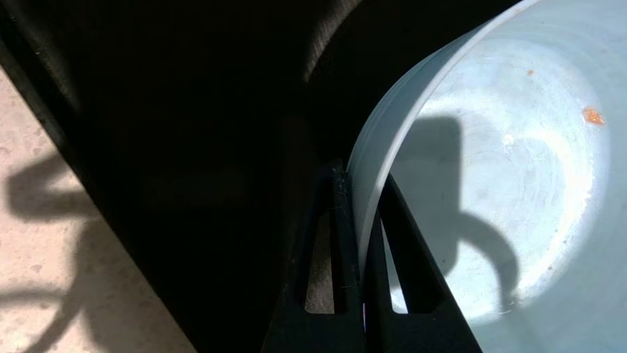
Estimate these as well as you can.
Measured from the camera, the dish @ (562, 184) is 0.168m away.
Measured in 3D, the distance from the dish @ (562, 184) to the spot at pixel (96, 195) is 0.162m.
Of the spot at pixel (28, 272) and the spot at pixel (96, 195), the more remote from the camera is the spot at pixel (28, 272).
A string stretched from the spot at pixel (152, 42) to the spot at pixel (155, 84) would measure 0.013m.
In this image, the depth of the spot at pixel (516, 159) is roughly 0.165m.
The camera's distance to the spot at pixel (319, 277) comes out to 0.170m.
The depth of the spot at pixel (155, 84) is 0.146m.
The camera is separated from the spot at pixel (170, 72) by 0.146m.
